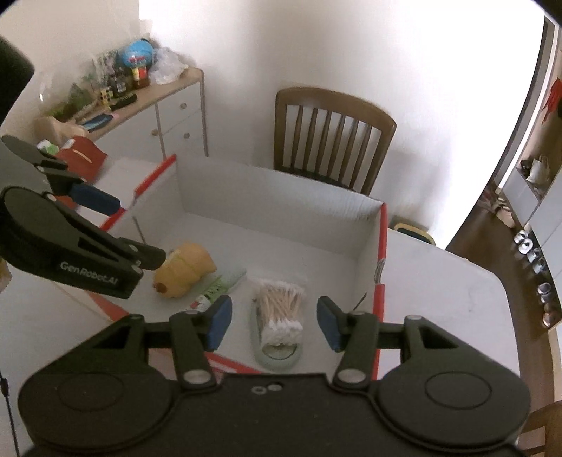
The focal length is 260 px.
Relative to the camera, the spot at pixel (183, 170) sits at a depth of 13.1 inches.
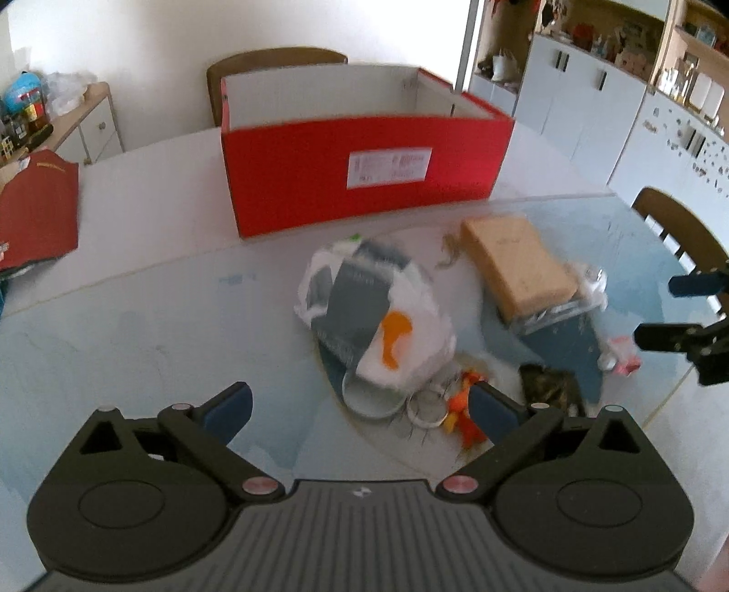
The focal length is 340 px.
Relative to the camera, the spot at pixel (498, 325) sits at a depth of 10.1 inches.
